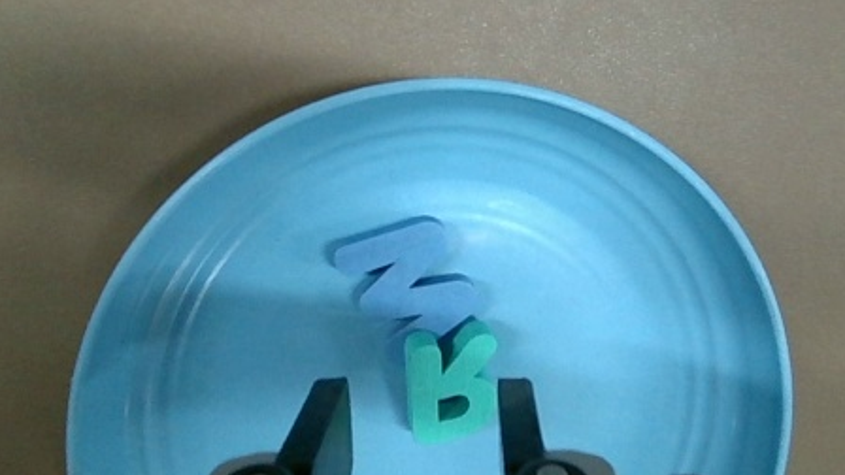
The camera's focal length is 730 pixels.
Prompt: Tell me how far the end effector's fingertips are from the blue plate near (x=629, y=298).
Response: Distance is 80 millimeters.

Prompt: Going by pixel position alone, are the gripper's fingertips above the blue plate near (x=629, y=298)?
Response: No.

